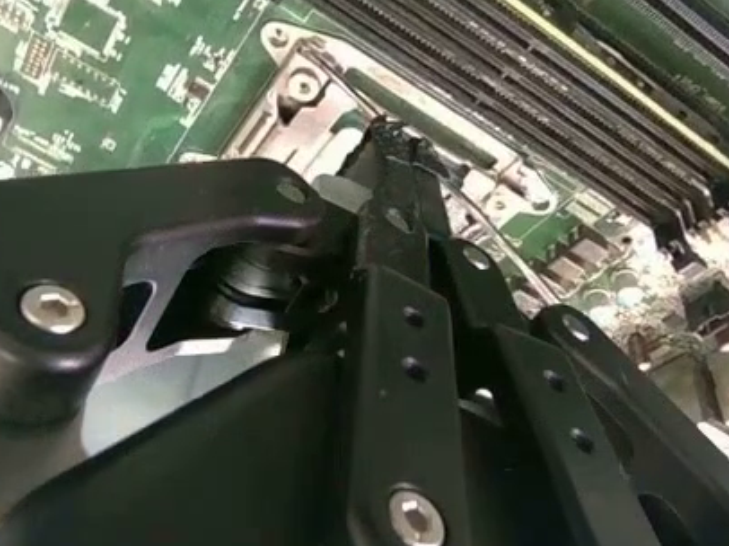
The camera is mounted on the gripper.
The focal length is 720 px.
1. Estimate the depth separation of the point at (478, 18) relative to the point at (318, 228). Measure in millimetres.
59mm
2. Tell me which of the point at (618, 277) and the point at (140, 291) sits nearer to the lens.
the point at (140, 291)
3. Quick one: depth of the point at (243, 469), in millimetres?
69mm
